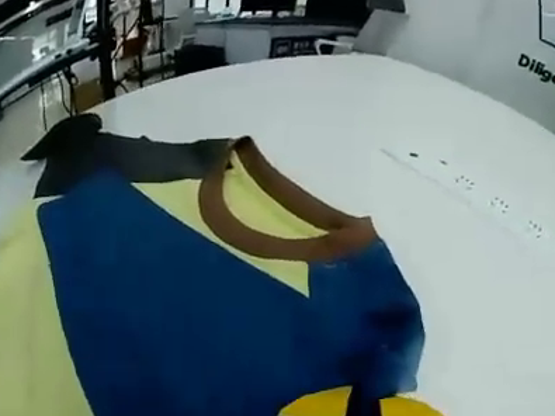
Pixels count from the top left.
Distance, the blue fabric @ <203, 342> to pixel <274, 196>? About 11.7 cm.
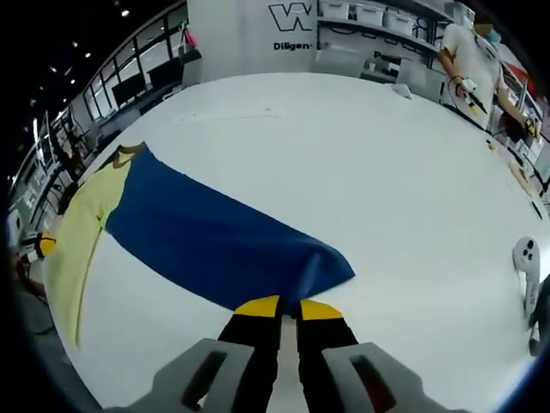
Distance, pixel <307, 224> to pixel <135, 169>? About 31.9 cm.
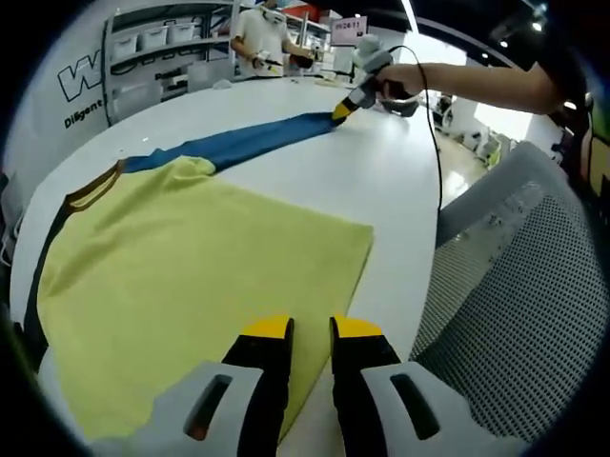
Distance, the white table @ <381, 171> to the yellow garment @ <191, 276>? About 27.1 cm.
